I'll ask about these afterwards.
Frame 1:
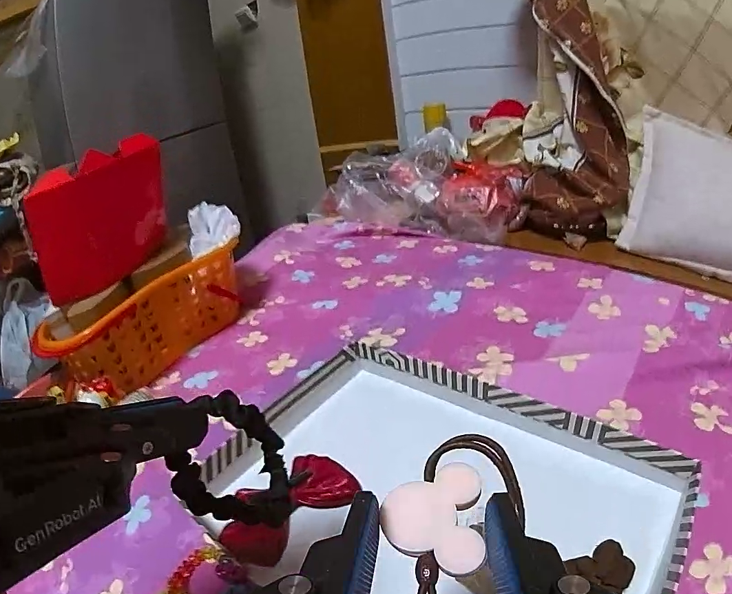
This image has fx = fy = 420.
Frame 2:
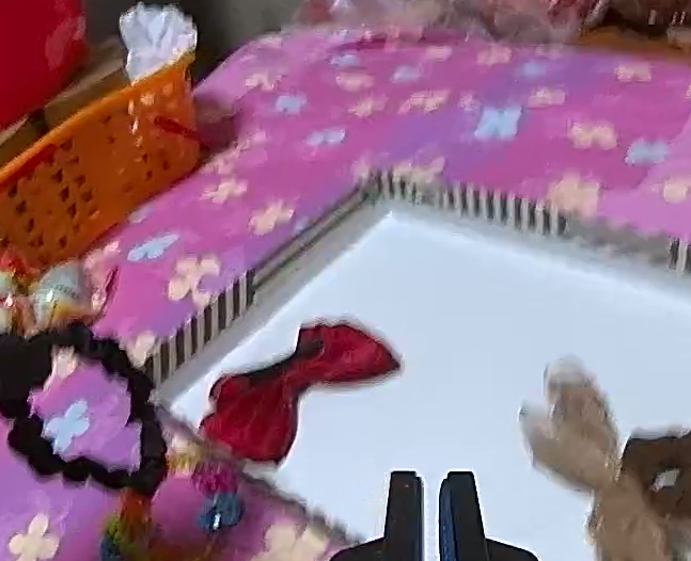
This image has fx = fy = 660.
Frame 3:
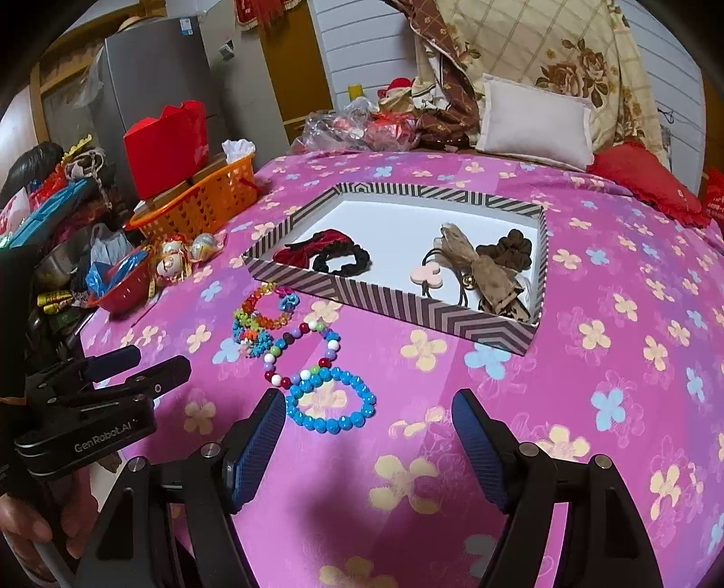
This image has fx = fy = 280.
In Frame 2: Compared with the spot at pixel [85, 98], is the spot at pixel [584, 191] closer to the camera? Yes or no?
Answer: yes
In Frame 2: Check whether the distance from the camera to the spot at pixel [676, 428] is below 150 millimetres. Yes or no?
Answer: no
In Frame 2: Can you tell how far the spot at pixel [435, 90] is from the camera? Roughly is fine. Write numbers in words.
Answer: six hundred eighty-six millimetres
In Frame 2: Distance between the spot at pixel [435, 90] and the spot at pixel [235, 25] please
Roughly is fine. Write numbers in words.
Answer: one thousand two hundred four millimetres
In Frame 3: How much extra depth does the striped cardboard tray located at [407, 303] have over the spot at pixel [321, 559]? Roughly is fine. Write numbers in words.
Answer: one hundred millimetres
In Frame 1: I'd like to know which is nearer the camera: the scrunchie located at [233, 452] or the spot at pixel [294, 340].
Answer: the scrunchie located at [233, 452]
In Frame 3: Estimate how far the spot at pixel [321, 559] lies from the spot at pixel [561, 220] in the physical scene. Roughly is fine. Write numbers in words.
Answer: four hundred ninety-three millimetres
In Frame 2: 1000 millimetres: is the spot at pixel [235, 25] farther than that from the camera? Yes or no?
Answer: yes
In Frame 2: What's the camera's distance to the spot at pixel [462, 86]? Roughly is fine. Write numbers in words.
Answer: six hundred seventy-two millimetres
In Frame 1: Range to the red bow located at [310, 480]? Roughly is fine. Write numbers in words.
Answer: two hundred ninety-three millimetres
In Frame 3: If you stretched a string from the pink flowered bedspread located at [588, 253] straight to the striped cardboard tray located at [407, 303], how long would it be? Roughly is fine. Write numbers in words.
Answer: two hundred seventy-one millimetres
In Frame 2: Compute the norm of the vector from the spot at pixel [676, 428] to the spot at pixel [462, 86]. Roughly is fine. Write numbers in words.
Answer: four hundred eighty-four millimetres
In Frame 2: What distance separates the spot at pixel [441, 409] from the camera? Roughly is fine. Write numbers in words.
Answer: three hundred twenty-six millimetres
